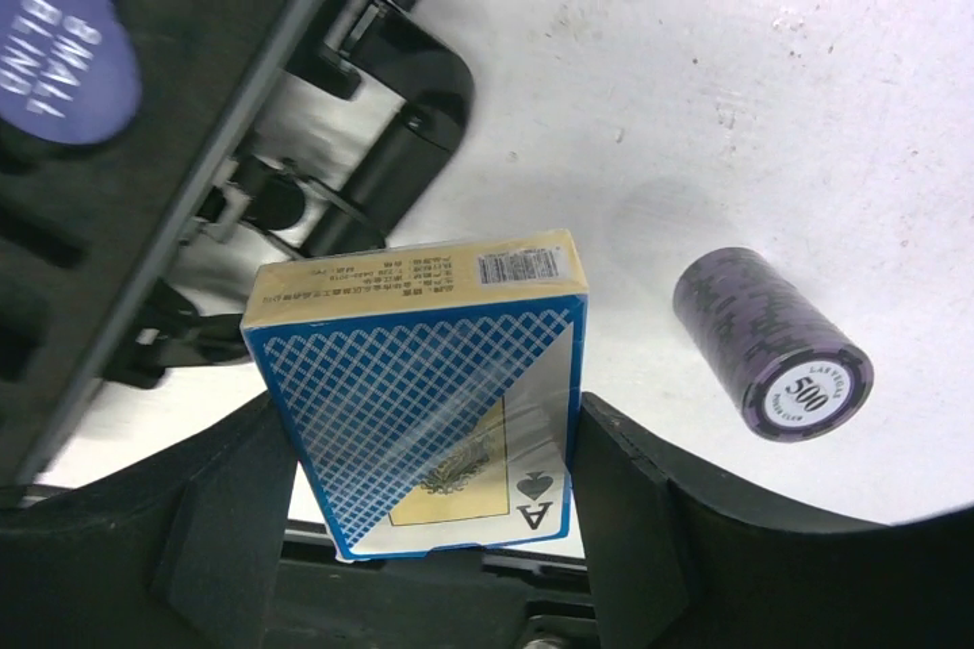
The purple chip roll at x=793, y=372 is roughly 3.9 cm across.
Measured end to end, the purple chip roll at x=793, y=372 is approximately 7.5 cm.
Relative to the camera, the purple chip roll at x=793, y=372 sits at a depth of 17.8 cm.
